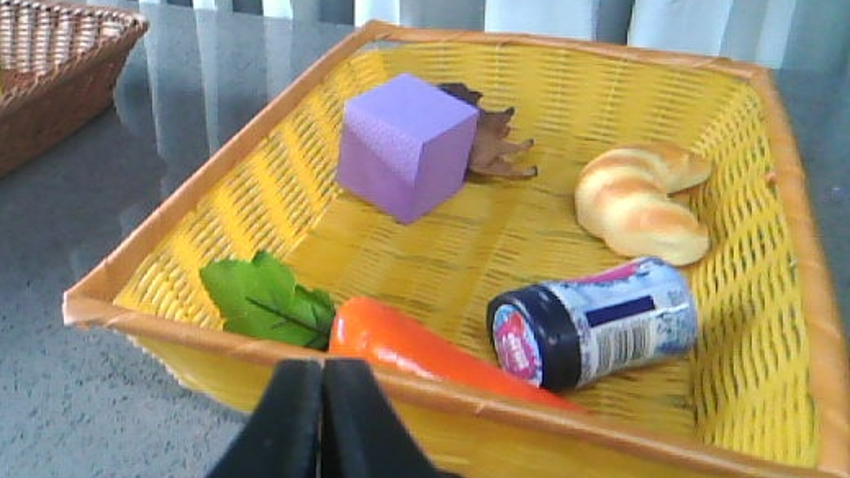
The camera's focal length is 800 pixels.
left or right: which way should the small jar @ (560,334) move to be centred horizontally in the shot?
=> left
In the image, should the yellow basket @ (724,428) move up or down to reach the small jar @ (560,334)?
=> up
Is the small jar @ (560,334) under 6 cm wide? Answer yes or no.
=> yes
From the camera's point of view, does the yellow basket @ (724,428) need to move closer or farther to get to the brown wicker basket @ (36,43)?
=> farther
Taking the carrot @ (370,331) as the fixed target, in which direction, right or left, must the yellow basket @ (724,428) travel within the frame?
=> left
does moving the brown wicker basket @ (36,43) to the small jar @ (560,334) mean bringing it closer to the camera or farther from the camera?
=> closer
